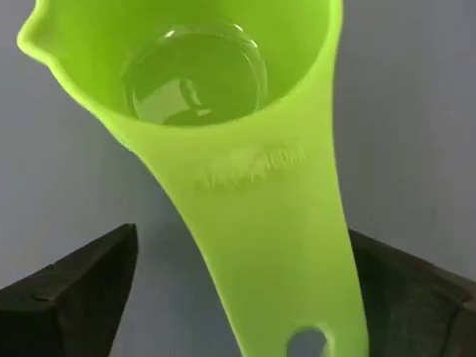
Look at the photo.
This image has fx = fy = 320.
Tool tip up/down in camera frame to the green cup = Up.
the green cup range from camera = 11.0 cm.
the green cup lateral side = Left.
